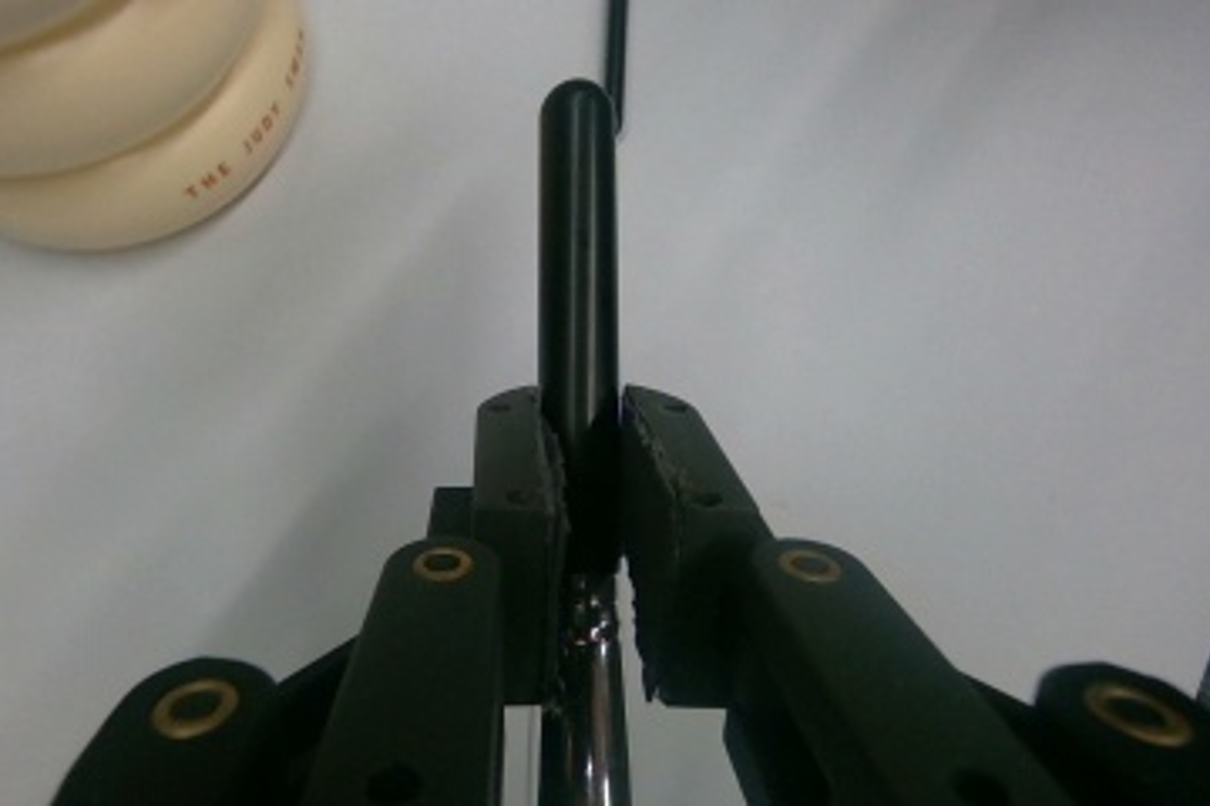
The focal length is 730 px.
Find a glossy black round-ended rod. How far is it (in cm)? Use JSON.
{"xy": [579, 125], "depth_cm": 9.2}
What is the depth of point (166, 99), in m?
0.147
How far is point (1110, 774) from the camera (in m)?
0.049
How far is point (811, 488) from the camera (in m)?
0.177
